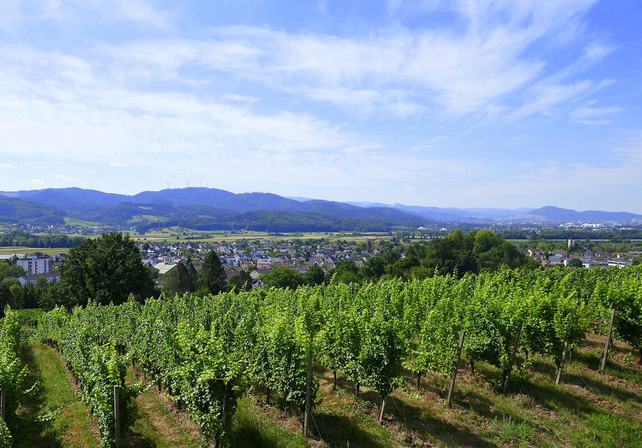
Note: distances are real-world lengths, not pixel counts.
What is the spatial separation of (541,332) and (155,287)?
4169 cm

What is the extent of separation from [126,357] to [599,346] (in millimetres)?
19588

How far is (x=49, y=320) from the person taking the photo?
21.9 meters

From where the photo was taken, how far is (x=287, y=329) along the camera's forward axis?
10717 mm

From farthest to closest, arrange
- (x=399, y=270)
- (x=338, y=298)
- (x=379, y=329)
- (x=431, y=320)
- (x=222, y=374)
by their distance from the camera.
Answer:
(x=399, y=270)
(x=338, y=298)
(x=431, y=320)
(x=379, y=329)
(x=222, y=374)

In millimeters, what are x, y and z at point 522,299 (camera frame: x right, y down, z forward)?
(7727, 2916, 13023)

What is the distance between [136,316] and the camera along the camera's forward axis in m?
17.4

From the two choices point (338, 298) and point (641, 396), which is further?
point (338, 298)

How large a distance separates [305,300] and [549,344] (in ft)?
35.8

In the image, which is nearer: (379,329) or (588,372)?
(379,329)

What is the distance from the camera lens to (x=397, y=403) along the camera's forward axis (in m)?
11.4

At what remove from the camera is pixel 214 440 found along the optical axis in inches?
342

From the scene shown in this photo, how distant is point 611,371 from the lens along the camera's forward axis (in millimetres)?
13188

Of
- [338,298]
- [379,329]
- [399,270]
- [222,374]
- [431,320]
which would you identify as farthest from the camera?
[399,270]

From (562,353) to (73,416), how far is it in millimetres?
16843

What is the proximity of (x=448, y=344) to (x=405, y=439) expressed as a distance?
3.40m

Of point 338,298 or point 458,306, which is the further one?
point 338,298

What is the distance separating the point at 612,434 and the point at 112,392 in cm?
1353

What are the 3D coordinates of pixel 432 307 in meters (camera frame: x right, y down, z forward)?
(5.10, 3.83, 15.53)

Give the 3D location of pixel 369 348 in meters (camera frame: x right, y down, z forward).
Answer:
(1.44, 3.72, 10.14)

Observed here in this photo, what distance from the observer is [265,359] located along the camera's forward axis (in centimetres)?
1074

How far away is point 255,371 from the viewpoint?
1079 cm

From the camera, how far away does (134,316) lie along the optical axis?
1724cm
